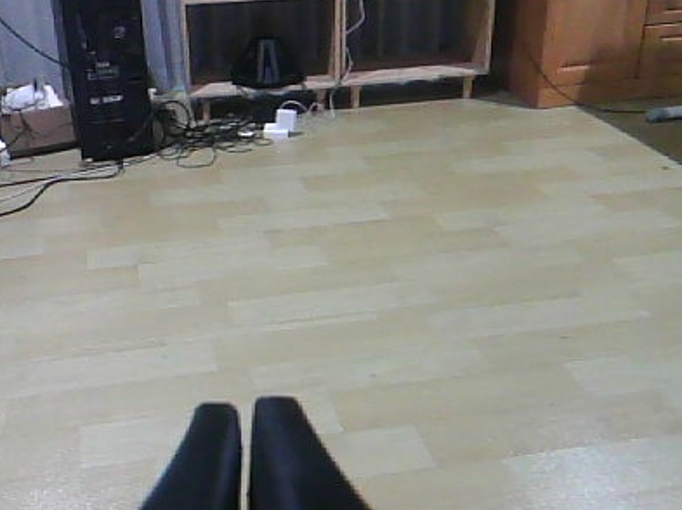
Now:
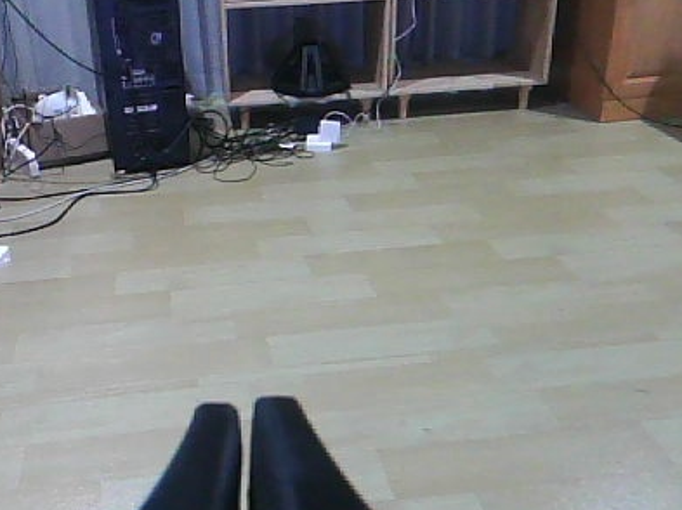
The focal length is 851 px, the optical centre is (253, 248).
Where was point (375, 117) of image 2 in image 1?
[329, 106]
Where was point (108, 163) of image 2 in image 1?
[75, 153]
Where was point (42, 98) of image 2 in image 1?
[10, 91]
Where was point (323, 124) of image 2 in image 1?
[280, 113]
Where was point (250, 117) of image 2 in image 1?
[211, 107]
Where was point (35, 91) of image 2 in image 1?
[3, 84]
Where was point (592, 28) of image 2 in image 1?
[528, 21]
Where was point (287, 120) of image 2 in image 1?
[245, 110]
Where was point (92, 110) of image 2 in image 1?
[59, 102]
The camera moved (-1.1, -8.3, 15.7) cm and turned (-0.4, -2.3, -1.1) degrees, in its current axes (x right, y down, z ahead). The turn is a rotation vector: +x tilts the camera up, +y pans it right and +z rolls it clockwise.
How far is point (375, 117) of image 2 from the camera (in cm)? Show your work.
In image 1: (329, 106)
Lens distortion: small
Corrected for the turn = (329, 106) rotated by (0.4, 2.3, 1.1) degrees = (366, 101)
Disparity in y = 101 − 117 = -16 px
Pixels from centre = 101 − 248 = -147 px
Depth = (focal length × move down − pixels from centre × move ahead) ÷ disparity = (851 × (-8.3) − (-147) × 15.7) ÷ (-16) = (-7063.3 − (-2307.9)) ÷ (-16) = -4755.4 ÷ (-16) = 297.2 cm
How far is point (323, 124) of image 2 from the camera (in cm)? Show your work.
In image 1: (280, 113)
Lens distortion: small
Corrected for the turn = (280, 113) rotated by (0.4, 2.3, 1.1) degrees = (317, 107)
Disparity in y = 107 − 124 = -17 px
Pixels from centre = 107 − 248 = -141 px
Depth = (focal length × move down − pixels from centre × move ahead) ÷ disparity = (851 × (-8.3) − (-141) × 15.7) ÷ (-17) = (-7063.3 − (-2213.7)) ÷ (-17) = -4849.6 ÷ (-17) = 285.3 cm
